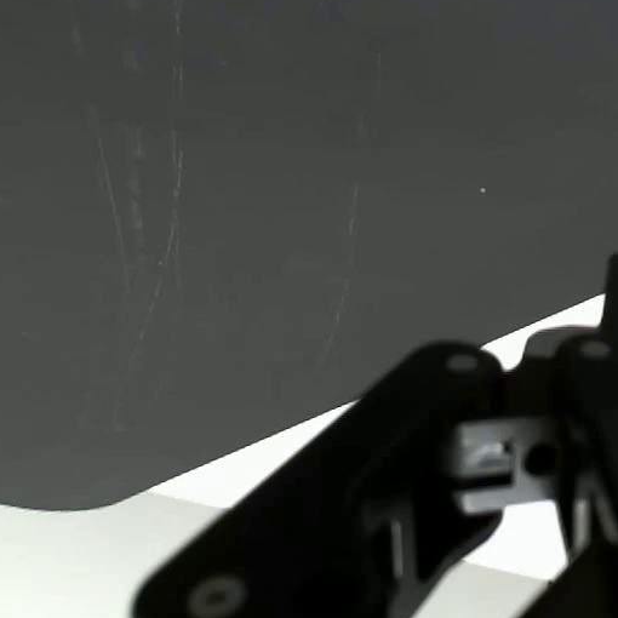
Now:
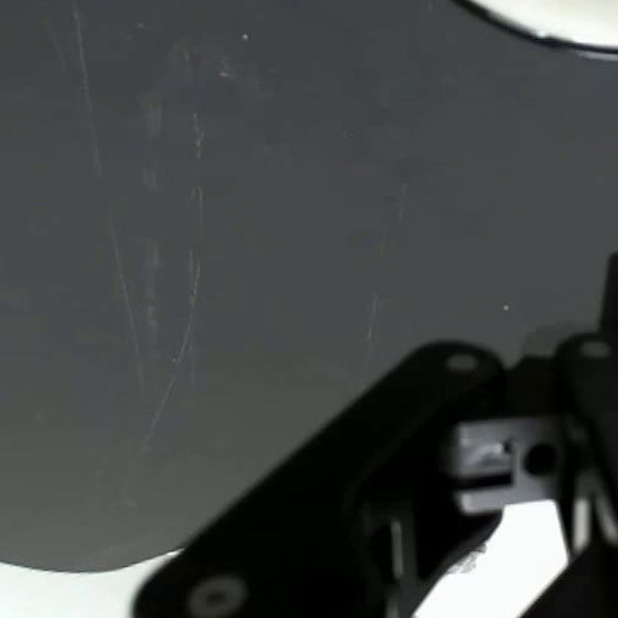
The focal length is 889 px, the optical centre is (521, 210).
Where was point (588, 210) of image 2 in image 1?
[558, 79]
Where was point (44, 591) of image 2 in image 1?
[38, 531]
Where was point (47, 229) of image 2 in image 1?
[30, 119]
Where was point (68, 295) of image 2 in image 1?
[53, 193]
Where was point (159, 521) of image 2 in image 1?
[150, 451]
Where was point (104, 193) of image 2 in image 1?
[86, 76]
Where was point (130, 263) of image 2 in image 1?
[113, 155]
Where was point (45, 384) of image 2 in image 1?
[32, 297]
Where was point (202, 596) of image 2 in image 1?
on the gripper
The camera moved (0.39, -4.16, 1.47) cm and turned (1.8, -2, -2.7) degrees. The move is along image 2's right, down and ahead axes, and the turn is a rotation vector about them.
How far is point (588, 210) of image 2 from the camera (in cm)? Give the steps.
Same point in image 1: (558, 79)
Lens distortion: small
Without the rotation = (558, 79) rotated by (-1.8, 2, 2.7) degrees = (594, 110)
Disparity in y = 110 - 210 = -100 px
Pixels from centre = 110 - 210 = -100 px
Depth = (focal length × move down - pixels from centre × move ahead) / disparity = (889 × (-4.16) - (-100) × 1.47) / (-100) = (-3698.24 - (-147)) / (-100) = -3551.24 / (-100) = 35.5 cm
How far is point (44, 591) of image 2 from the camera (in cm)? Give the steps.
Same point in image 1: (38, 531)
Lens distortion: small
Without the rotation = (38, 531) rotated by (-1.8, 2, 2.7) degrees = (57, 534)
Disparity in y = 534 - 591 = -57 px
Pixels from centre = 534 - 210 = 324 px
Depth = (focal length × move down - pixels from centre × move ahead) / disparity = (889 × (-4.16) - 324 × 1.47) / (-57) = (-3698.24 - 476.28) / (-57) = -4174.52 / (-57) = 73.2 cm
